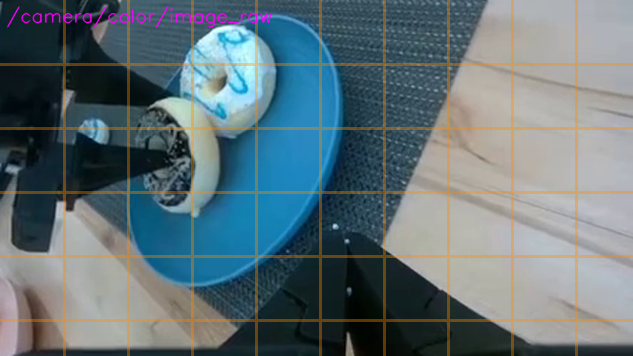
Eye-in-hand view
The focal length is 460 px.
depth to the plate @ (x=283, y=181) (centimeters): 30.7
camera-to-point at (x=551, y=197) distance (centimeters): 21.7
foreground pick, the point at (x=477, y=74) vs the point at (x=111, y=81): point at (x=477, y=74)
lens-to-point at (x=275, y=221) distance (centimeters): 29.8
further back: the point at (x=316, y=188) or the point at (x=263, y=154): point at (x=263, y=154)
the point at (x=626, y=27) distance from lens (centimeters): 22.2
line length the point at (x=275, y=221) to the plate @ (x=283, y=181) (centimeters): 2.7
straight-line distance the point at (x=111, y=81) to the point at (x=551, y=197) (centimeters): 29.2
